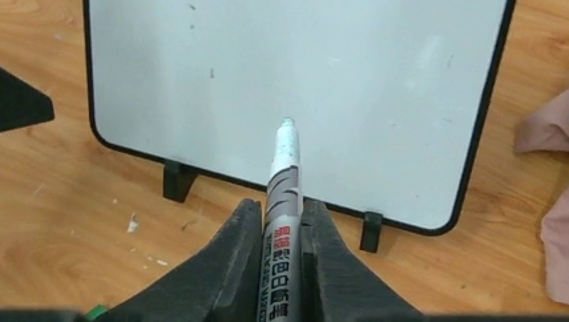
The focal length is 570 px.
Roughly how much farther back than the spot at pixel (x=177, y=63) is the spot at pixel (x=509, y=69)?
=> approximately 8.5 centimeters
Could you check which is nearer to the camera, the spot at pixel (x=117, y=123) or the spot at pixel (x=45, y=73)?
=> the spot at pixel (x=117, y=123)
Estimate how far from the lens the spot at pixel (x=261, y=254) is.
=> approximately 12.5 centimeters
